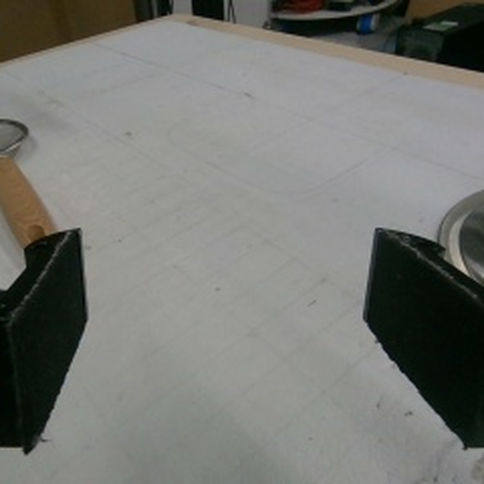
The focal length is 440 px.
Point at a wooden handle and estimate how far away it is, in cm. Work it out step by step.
Position in the image: (25, 212)
Edges: (0, 207), (32, 190)
Size in the image = √((32 - 0)² + (207 - 190)²) = 36 px
Real size ≈ 2.2 cm
Distance from the camera = focal length × real size / size in the image = 440 × 2.2 / 36 = 26.9 cm
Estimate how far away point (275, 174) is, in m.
0.288
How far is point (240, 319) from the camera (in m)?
0.197
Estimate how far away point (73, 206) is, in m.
0.285
